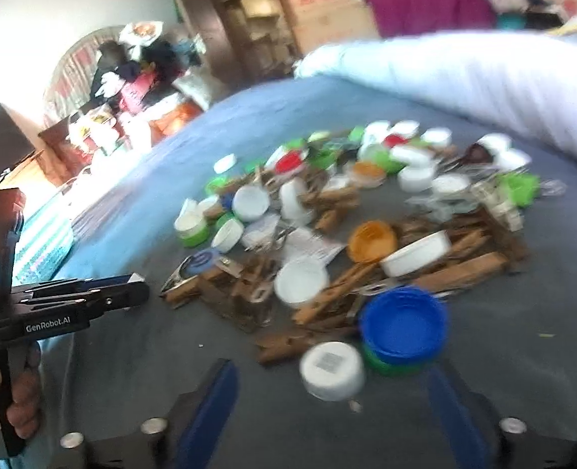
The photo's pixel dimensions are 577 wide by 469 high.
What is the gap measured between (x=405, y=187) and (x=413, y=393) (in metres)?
0.196

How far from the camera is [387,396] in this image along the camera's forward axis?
0.407ft

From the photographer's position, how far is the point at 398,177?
28.9 cm

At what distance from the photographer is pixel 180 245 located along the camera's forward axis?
31.2cm

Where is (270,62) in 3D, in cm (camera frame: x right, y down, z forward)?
(-33.7, -256.3, 408.5)

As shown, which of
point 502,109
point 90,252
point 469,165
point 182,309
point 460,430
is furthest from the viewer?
point 90,252

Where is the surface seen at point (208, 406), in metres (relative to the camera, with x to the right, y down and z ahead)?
(-0.025, 0.049, 0.078)

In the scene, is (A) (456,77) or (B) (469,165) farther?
(A) (456,77)

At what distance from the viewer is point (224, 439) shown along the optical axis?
133mm

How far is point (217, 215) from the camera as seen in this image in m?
0.313

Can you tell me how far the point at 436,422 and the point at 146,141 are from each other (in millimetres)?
1931

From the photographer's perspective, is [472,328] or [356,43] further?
[356,43]

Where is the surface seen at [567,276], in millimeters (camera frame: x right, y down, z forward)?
(167, 18, 130)

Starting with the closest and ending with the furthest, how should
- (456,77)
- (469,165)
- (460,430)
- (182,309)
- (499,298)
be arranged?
(460,430)
(499,298)
(182,309)
(469,165)
(456,77)

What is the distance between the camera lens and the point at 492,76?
0.276 m

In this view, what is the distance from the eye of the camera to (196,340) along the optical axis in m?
0.197

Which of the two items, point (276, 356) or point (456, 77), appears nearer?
point (276, 356)

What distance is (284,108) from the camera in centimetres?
71.0

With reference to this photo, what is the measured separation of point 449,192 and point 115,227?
47.8cm

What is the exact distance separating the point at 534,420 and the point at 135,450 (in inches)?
5.87

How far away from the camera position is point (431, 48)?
397 mm

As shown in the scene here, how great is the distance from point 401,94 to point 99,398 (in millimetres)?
614

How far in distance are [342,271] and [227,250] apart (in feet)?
0.359
